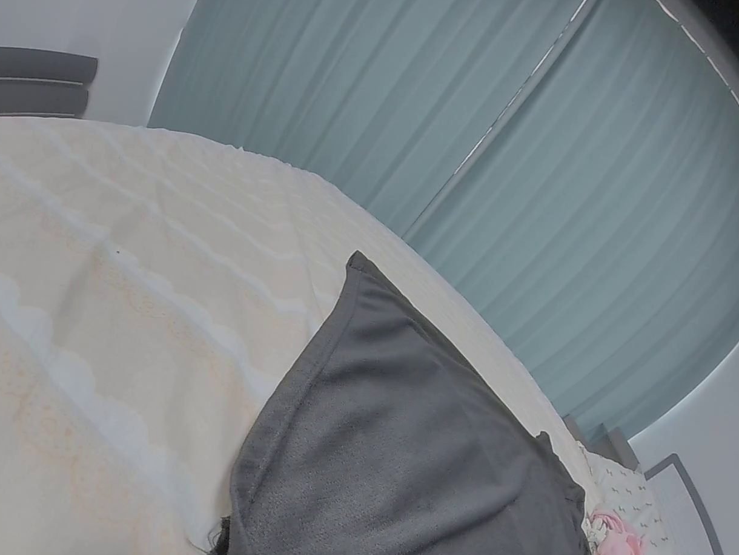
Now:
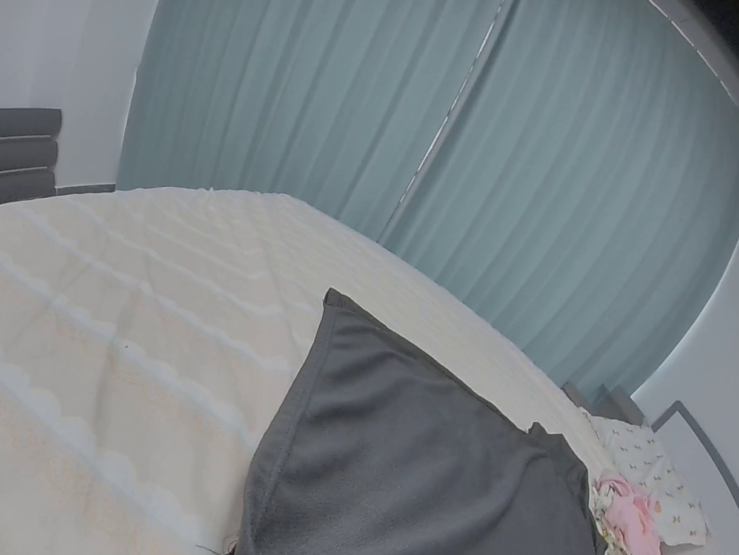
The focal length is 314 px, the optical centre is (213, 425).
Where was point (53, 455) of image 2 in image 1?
out of view
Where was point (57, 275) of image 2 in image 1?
[56, 180]
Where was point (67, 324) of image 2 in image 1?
[54, 220]
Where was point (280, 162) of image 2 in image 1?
[314, 143]
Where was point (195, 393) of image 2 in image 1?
[192, 311]
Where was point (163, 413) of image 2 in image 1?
[148, 323]
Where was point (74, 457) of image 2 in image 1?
[20, 351]
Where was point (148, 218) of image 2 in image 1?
[169, 154]
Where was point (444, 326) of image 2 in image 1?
[462, 327]
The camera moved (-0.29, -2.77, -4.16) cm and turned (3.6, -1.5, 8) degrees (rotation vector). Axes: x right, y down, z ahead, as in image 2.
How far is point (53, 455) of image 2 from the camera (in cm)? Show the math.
Same point in image 1: out of view, so can't triangulate
Depth ≈ 15.0 cm
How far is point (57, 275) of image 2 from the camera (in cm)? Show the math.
Same point in image 1: (56, 180)
Lens distortion: too large to triangulate
Depth ≈ 25.2 cm
